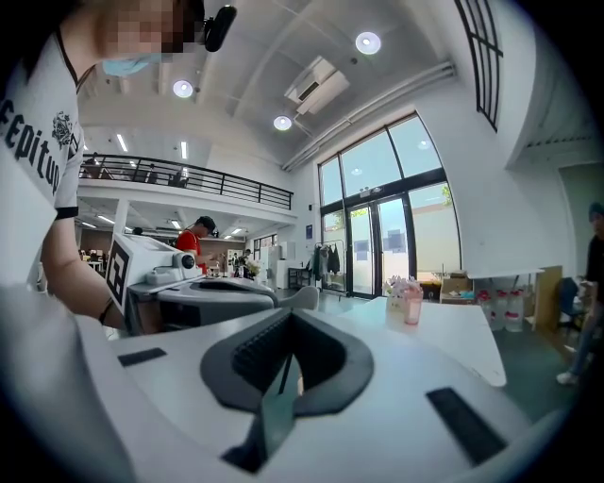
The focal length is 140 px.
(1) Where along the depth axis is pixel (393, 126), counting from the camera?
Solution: It's about 273.8 centimetres away.
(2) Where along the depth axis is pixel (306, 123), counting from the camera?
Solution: It's about 407.9 centimetres away.
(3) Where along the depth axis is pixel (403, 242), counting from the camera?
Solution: It's about 278.0 centimetres away.
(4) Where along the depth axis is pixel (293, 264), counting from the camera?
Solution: It's about 530.6 centimetres away.
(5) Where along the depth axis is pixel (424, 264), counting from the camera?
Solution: It's about 233.4 centimetres away.
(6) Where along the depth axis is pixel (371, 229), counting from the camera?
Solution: It's about 344.4 centimetres away.
